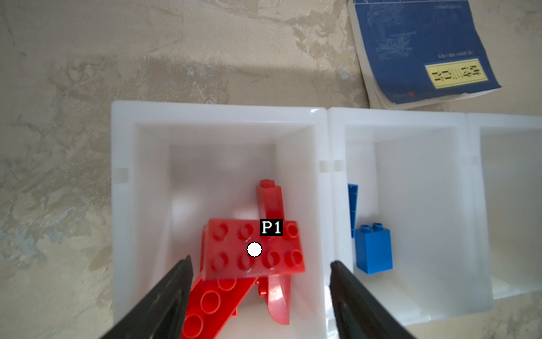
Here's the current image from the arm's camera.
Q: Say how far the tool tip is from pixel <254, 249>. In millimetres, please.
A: ~25 mm
